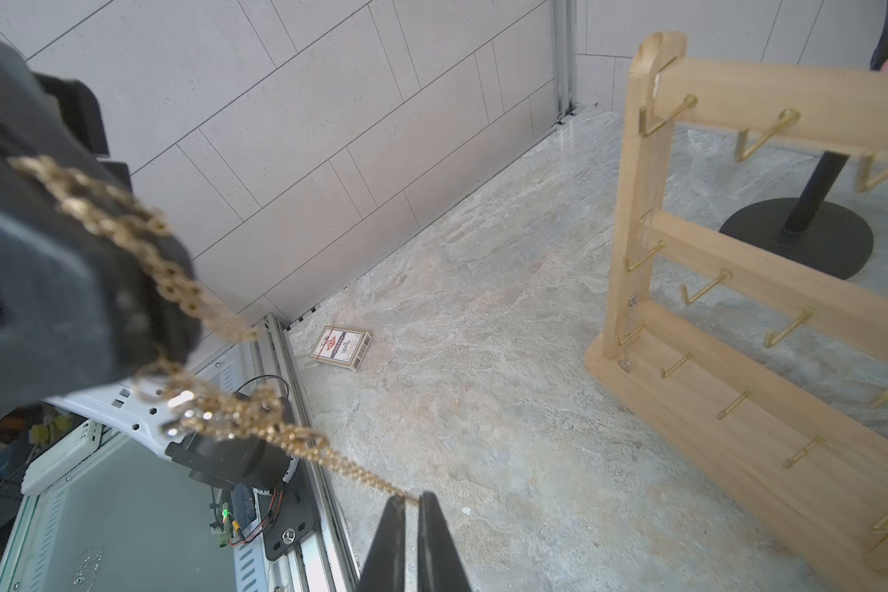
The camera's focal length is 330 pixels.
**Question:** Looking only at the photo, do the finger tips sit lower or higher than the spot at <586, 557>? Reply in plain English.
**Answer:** In the photo, the finger tips appear higher than the spot at <586, 557>.

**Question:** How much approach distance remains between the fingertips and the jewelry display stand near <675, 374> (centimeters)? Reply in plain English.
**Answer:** To be level with the jewelry display stand near <675, 374>, the gripper must still advance 16.5 cm.

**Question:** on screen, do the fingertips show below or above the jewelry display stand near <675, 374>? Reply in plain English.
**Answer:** The fingertips appear below the jewelry display stand near <675, 374> in the shot.

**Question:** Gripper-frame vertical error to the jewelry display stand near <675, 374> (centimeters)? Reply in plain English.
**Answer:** The up/down offset of the jewelry display stand near <675, 374> from the tool axis, in the gripper's own frame, is 7.5 cm down.

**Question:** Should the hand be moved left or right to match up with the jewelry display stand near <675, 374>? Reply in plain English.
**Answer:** In the photo, the jewelry display stand near <675, 374> is found to the right of the gripper.

